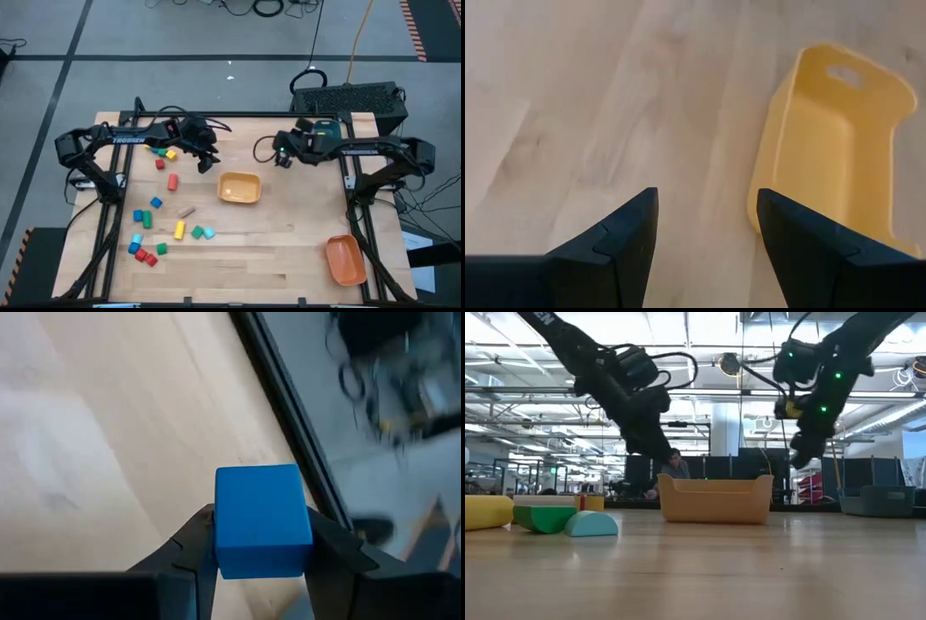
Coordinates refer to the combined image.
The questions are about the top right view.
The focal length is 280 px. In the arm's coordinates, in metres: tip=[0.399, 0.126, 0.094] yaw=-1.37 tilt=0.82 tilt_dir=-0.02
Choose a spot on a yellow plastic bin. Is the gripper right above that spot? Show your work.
Yellow plastic bin: pixel (886, 94)
Spot straight below the gripper: (669, 241)
Offset right in the image ≈ 0.167 m
Offset up in the image ≈ 0.111 m
Image right, in the arm's axes = (cos(yaw), sin(yaw)) = (cos(-1.37), sin(-1.37)) = (0.199, -0.980)
Image up, in the arm's axes = (-sin(yaw), cos(yaw)) = (0.980, 0.199)
Move = offset right * image right + offset up * image up = 0.167 * (0.199, -0.980) + 0.111 * (0.980, 0.199) = (0.142, -0.142) m
Goal = tip + move = (0.399, 0.126) + (0.142, -0.142) = (0.541, -0.016) m
Length of the move = sqrt(0.142^2 + (-0.142)^2) = 0.201 m
Lined up (within 0.02 m)? 0.201 >= 0.02, so no
